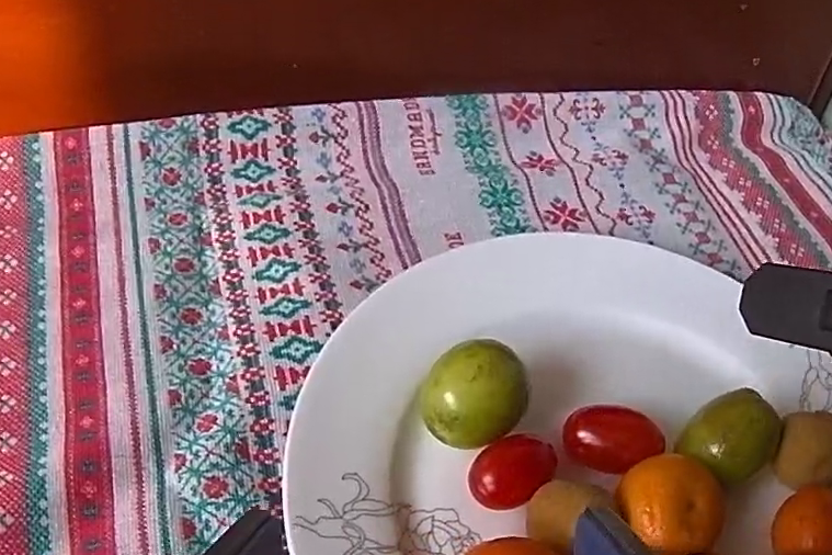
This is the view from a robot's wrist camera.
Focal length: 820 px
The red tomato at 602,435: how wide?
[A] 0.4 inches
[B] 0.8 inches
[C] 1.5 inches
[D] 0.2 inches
[B]
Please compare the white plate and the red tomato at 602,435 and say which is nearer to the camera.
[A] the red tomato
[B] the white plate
[A]
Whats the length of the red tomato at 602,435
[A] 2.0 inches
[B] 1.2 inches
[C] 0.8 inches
[B]
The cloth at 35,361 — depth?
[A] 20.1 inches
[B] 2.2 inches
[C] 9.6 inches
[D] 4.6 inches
[C]
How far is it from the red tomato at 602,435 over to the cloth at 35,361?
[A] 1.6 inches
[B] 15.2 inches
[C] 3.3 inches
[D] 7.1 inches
[D]
